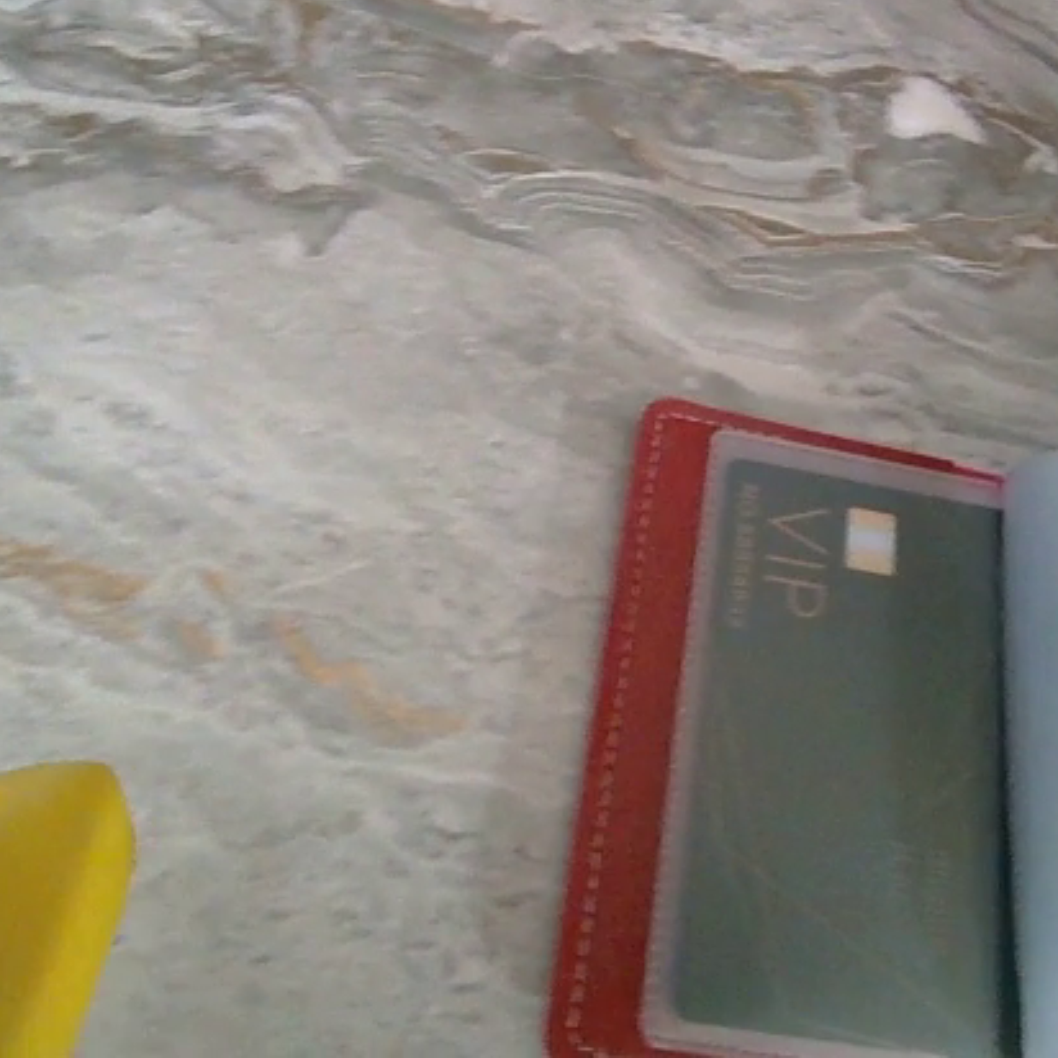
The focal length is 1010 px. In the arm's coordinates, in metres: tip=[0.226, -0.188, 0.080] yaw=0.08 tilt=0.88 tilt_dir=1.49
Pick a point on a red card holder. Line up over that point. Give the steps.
Red card holder: at (594, 1013)
Spot straight below the gripper: (550, 851)
Gap right in the image ≈ 0.007 m
Gap up in the image ≈ -0.023 m
Image right, in the arm's axes = (cos(yaw), sin(yaw)) = (cos(0.08), sin(0.08)) = (0.997, 0.080)
Image up, in the arm's axes = (-sin(yaw), cos(yaw)) = (-0.080, 0.997)
Move = gap right × image right + gap up × image up = 0.007 × (0.997, 0.080) + (-0.023) × (-0.080, 0.997) = (0.009, -0.022) m
Target = tip + move = (0.226, -0.188) + (0.009, -0.022) = (0.235, -0.210) m
Length of the move = √(0.009² + (-0.022)²) = 0.024 m
Lined up before the move (within 0.02 m)? 0.024 ≥ 0.02, so no
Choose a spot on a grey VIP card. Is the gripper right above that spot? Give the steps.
Grey VIP card: at (828, 892)
Spot straight below the gripper: (550, 851)
Gap right in the image ≈ 0.043 m
Gap up in the image ≈ -0.006 m
Image right, in the arm's axes = (cos(yaw), sin(yaw)) = (cos(0.08), sin(0.08)) = (0.997, 0.080)
Image up, in the arm's axes = (-sin(yaw), cos(yaw)) = (-0.080, 0.997)
Move = gap right × image right + gap up × image up = 0.043 × (0.997, 0.080) + (-0.006) × (-0.080, 0.997) = (0.043, -0.003) m
Target = tip + move = (0.226, -0.188) + (0.043, -0.003) = (0.269, -0.191) m
Length of the move = √(0.043² + (-0.003)²) = 0.043 m
Lined up (within 0.02 m)? 0.043 ≥ 0.02, so no
